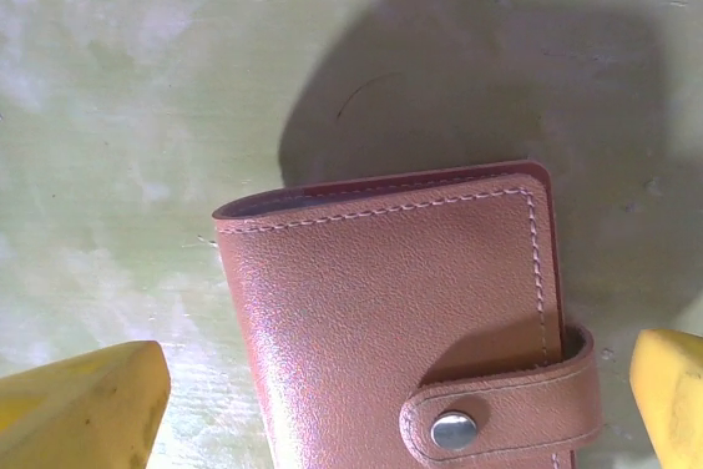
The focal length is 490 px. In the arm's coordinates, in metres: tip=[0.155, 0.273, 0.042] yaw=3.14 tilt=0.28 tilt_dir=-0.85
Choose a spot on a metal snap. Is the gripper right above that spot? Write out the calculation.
Metal snap: at (455, 430)
Spot straight below the gripper: (404, 341)
Error right in the image ~ 0.010 m
Error up in the image ~ -0.018 m
Image right, in the arm's axes = (cos(yaw), sin(yaw)) = (cos(3.14), sin(3.14)) = (-1.000, 0.002)
Image up, in the arm's axes = (-sin(yaw), cos(yaw)) = (-0.002, -1.000)
Move = error right * image right + error up * image up = 0.010 * (-1.000, 0.002) + (-0.018) * (-0.002, -1.000) = (-0.010, 0.018) m
Target = tip + move = (0.155, 0.273) + (-0.010, 0.018) = (0.145, 0.291) m
Distance to move = sqrt((-0.010)**2 + 0.018**2) = 0.021 m
Lined up (within 0.02 m)? 0.021 >= 0.02, so no
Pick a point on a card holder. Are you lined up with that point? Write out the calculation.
Card holder: at (387, 294)
Spot straight below the gripper: (404, 341)
Error right in the image ~ -0.004 m
Error up in the image ~ 0.010 m
Image right, in the arm's axes = (cos(yaw), sin(yaw)) = (cos(3.14), sin(3.14)) = (-1.000, 0.002)
Image up, in the arm's axes = (-sin(yaw), cos(yaw)) = (-0.002, -1.000)
Move = error right * image right + error up * image up = -0.004 * (-1.000, 0.002) + 0.010 * (-0.002, -1.000) = (0.004, -0.010) m
Target = tip + move = (0.155, 0.273) + (0.004, -0.010) = (0.159, 0.263) m
Distance to move = sqrt(0.004**2 + (-0.010)**2) = 0.011 m
Lined up (within 0.02 m)? 0.011 < 0.02, so yes
